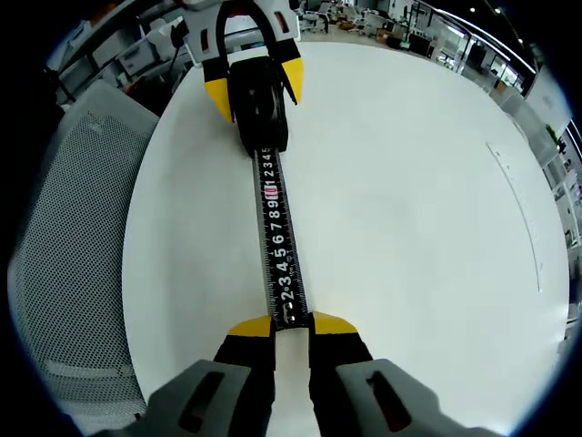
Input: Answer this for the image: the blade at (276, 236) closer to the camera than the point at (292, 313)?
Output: No
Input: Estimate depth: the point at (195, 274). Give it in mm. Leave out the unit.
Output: 138
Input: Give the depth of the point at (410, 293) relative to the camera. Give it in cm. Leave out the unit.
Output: 12.5
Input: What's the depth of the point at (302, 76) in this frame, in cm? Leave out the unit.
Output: 13.9
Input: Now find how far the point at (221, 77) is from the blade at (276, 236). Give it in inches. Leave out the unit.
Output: 5.8
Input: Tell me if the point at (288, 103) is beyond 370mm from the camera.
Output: No
